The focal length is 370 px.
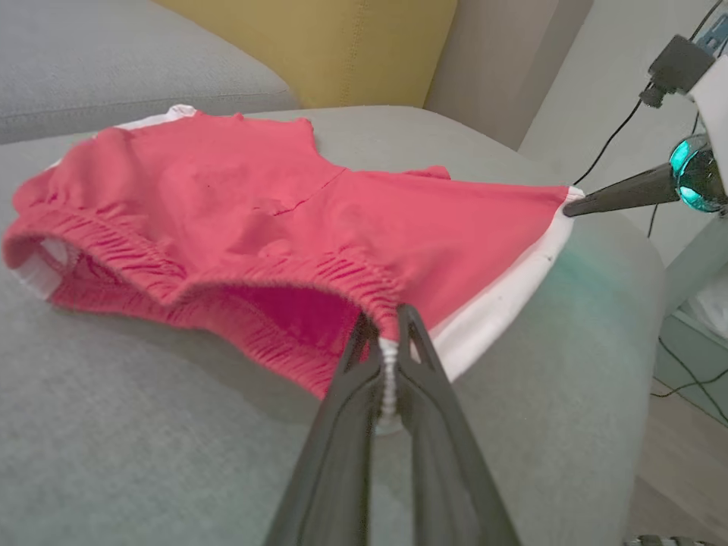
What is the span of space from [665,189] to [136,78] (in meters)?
0.582

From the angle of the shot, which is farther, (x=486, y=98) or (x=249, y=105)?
(x=486, y=98)

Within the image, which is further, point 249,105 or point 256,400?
point 249,105

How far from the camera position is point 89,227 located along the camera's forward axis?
0.508 ft

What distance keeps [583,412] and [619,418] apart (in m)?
0.034

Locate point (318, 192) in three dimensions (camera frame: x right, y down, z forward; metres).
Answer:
(-0.035, -0.062, 0.292)

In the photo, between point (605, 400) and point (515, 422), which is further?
point (605, 400)

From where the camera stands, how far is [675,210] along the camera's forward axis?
0.836 meters

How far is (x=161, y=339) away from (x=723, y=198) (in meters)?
0.347

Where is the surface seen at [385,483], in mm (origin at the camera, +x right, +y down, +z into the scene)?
(9, 91, 155)

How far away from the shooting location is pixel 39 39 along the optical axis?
0.474m

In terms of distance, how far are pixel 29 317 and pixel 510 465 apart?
0.805 ft

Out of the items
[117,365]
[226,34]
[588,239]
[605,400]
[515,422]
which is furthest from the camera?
[226,34]

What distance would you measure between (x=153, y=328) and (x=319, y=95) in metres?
0.614

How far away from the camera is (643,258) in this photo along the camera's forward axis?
1.356 ft

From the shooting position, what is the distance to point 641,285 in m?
0.362

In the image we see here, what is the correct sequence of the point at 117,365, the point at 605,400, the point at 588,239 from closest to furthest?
the point at 117,365
the point at 605,400
the point at 588,239

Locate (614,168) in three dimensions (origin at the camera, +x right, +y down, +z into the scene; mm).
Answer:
(640, -268, 905)

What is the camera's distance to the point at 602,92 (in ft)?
2.830

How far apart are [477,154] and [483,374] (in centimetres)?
41.9

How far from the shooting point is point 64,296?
0.181 meters

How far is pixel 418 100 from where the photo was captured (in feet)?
2.721

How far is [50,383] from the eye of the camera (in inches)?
6.01
